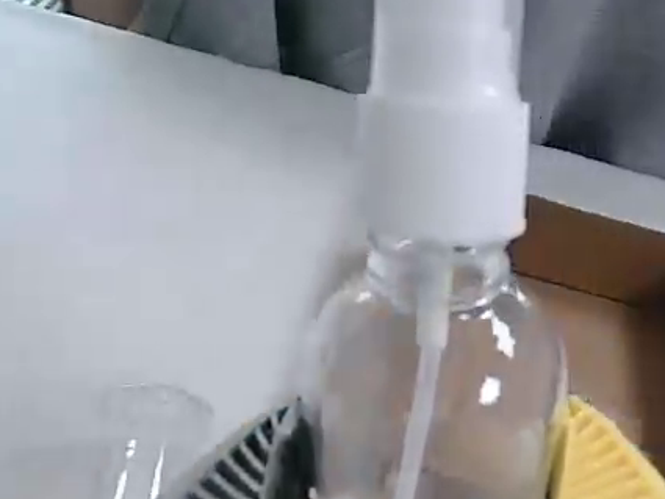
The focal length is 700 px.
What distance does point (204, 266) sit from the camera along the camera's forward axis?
13.11 inches

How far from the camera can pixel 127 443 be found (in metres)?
0.274

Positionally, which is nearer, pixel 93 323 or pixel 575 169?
pixel 93 323

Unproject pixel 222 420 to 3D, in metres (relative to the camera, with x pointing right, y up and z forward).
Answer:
(-0.043, -0.068, 0.284)

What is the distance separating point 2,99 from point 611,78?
0.352 meters

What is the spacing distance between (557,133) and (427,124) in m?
0.408

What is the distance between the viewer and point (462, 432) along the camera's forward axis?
0.330 feet

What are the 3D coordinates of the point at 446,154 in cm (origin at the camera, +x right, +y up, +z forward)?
(1.5, 1.2, 9.0)

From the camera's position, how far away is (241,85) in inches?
16.73

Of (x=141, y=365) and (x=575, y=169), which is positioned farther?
(x=575, y=169)

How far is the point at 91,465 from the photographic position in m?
0.267

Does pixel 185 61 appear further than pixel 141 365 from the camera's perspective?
Yes

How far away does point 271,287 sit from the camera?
330 millimetres

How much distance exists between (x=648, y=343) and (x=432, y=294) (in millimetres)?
285

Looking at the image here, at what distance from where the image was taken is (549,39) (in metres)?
0.429

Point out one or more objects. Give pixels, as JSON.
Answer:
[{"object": "clear bottle", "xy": [438, 348]}]

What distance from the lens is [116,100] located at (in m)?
0.400

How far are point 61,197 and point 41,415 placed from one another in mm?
114
